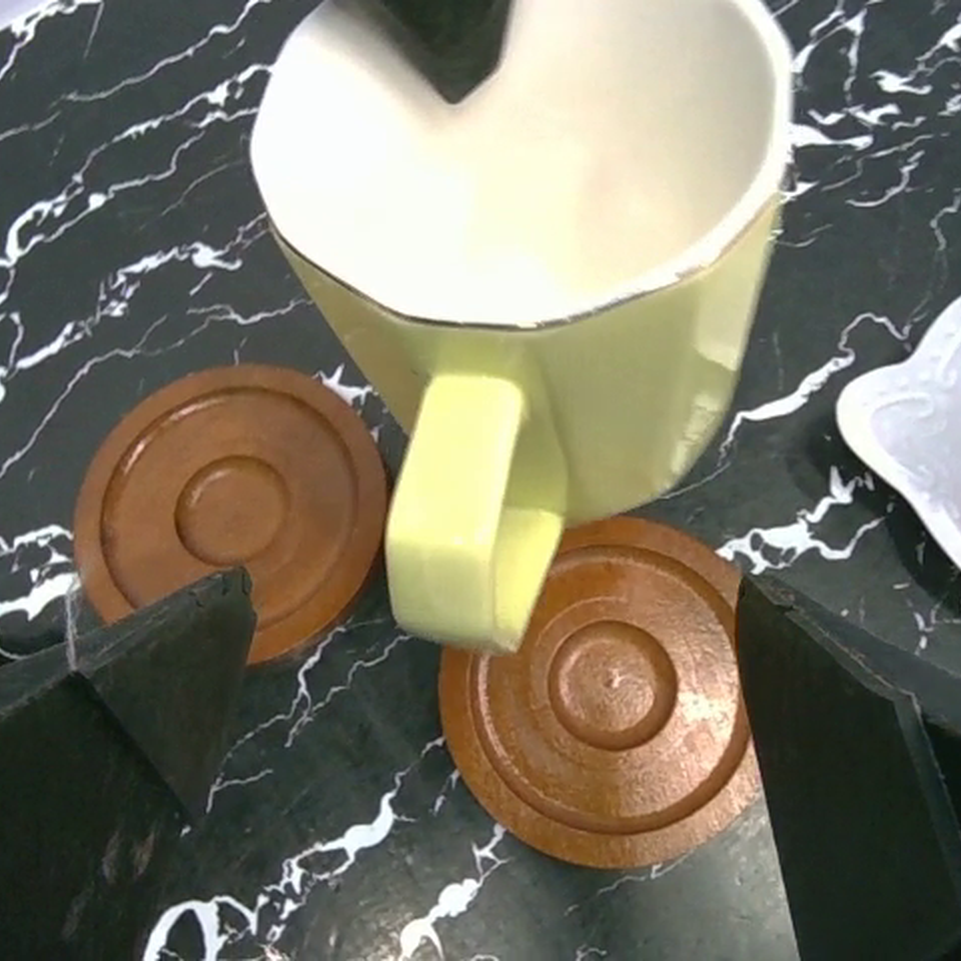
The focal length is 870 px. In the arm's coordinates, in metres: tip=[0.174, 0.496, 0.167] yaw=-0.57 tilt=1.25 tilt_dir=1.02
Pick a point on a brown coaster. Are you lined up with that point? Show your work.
Brown coaster: at (591, 721)
Going straight down, the gripper lands at: (486, 592)
Offset right in the picture ≈ 0.020 m
Offset up in the picture ≈ -0.006 m
Picture right, in the arm's axes = (cos(yaw), sin(yaw)) = (cos(-0.57), sin(-0.57)) = (0.842, -0.540)
Picture up, in the arm's axes = (-sin(yaw), cos(yaw)) = (0.540, 0.842)
Move = offset right · picture right + offset up · picture up = 0.020 · (0.842, -0.540) + (-0.006) · (0.540, 0.842) = (0.014, -0.016) m
Target = tip + move = (0.174, 0.496) + (0.014, -0.016) = (0.188, 0.480) m
Distance to move = √(0.014² + (-0.016)²) = 0.021 m
Lined up (within 0.02 m)? 0.021 ≥ 0.02, so no
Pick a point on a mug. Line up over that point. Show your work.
Mug: at (527, 229)
Going straight down, the gripper lands at: (486, 592)
Offset right in the picture ≈ 0.008 m
Offset up in the picture ≈ 0.076 m
Picture right, in the arm's axes = (cos(yaw), sin(yaw)) = (cos(-0.57), sin(-0.57)) = (0.842, -0.540)
Picture up, in the arm's axes = (-sin(yaw), cos(yaw)) = (0.540, 0.842)
Move = offset right · picture right + offset up · picture up = 0.008 · (0.842, -0.540) + 0.076 · (0.540, 0.842) = (0.048, 0.060) m
Target = tip + move = (0.174, 0.496) + (0.048, 0.060) = (0.222, 0.556) m
Distance to move = √(0.048² + 0.060²) = 0.077 m
Lined up before the move (within 0.02 m)? 0.077 ≥ 0.02, so no
